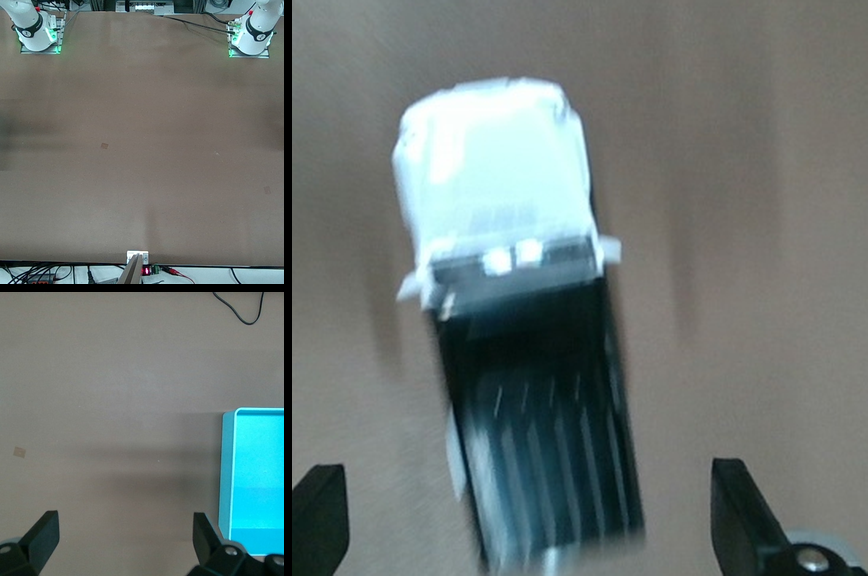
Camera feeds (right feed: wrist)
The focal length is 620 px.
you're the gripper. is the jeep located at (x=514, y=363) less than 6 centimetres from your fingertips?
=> yes
